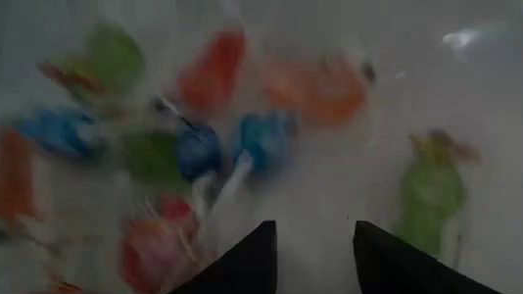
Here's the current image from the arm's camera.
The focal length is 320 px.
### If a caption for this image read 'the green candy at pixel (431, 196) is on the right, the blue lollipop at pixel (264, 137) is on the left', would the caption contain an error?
No

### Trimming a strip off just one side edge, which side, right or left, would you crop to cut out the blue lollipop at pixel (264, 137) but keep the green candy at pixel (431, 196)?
Left

